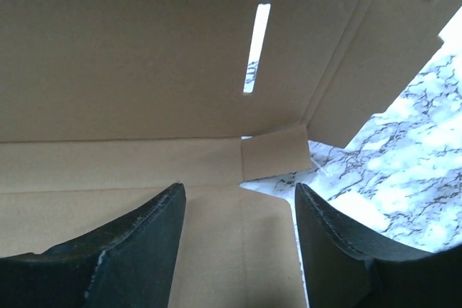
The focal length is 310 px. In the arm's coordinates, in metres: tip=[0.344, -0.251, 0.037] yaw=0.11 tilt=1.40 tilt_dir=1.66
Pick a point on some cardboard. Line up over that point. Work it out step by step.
Cardboard: at (103, 112)
Spot straight below the gripper: (234, 205)
Gap right in the picture ≈ -0.066 m
Gap up in the picture ≈ 0.029 m
Picture right, in the arm's axes = (cos(yaw), sin(yaw)) = (cos(0.11), sin(0.11)) = (0.994, 0.110)
Picture up, in the arm's axes = (-sin(yaw), cos(yaw)) = (-0.110, 0.994)
Move = gap right · picture right + gap up · picture up = -0.066 · (0.994, 0.110) + 0.029 · (-0.110, 0.994) = (-0.069, 0.022) m
New position = tip + move = (0.344, -0.251) + (-0.069, 0.022) = (0.275, -0.229) m
Distance to move = √((-0.069)² + 0.022²) = 0.072 m
Lined up before moving (within 0.02 m)? 0.072 ≥ 0.02, so no
